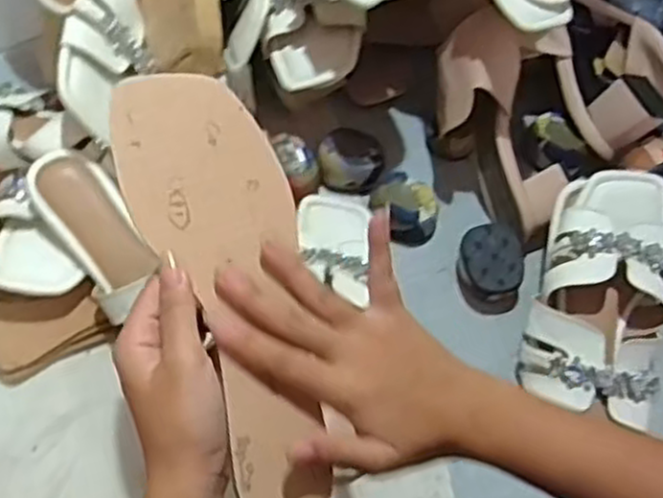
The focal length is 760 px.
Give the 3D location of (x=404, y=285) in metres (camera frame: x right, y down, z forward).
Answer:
(0.066, 0.033, 0.680)

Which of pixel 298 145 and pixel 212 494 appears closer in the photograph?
pixel 212 494

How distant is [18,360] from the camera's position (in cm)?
60.2

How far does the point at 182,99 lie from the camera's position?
409mm

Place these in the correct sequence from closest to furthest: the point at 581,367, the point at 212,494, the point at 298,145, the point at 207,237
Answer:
the point at 212,494 < the point at 207,237 < the point at 581,367 < the point at 298,145

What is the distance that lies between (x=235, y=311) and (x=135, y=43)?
339 mm

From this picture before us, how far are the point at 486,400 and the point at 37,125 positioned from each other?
443 millimetres

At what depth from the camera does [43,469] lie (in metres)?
0.57

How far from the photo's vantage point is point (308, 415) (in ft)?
1.27

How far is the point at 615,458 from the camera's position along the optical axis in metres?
0.38

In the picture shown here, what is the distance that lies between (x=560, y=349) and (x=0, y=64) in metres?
0.59

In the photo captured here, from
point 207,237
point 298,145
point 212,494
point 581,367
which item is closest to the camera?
point 212,494

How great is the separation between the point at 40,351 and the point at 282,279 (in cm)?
30.1

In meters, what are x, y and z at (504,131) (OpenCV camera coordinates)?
(0.148, -0.100, 0.651)

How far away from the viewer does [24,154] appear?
0.63 m

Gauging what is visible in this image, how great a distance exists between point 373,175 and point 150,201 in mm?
333

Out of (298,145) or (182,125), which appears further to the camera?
(298,145)

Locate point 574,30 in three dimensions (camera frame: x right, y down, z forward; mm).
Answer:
(225, -202, 706)

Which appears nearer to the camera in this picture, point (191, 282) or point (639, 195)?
point (191, 282)

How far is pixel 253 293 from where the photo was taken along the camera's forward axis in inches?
15.03

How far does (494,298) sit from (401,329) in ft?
0.84

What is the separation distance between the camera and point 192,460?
0.34m

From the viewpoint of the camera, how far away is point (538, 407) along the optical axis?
0.40 meters
